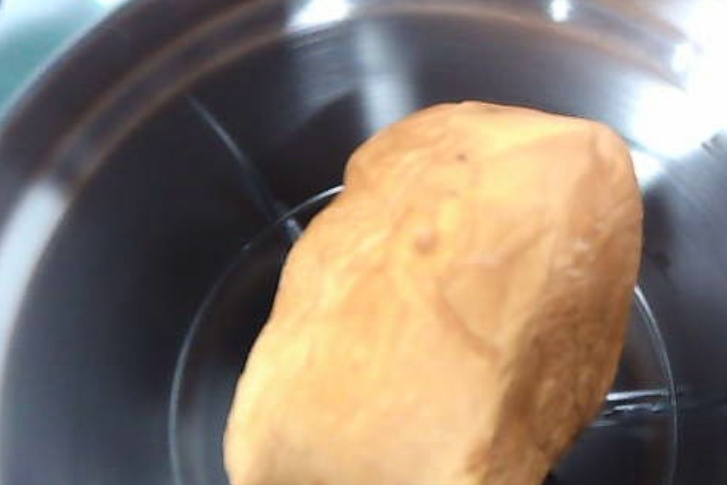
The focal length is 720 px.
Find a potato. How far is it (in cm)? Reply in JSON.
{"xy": [437, 350], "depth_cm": 8.4}
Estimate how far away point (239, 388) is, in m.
0.097
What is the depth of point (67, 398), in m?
0.134
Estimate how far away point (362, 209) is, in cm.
9.6
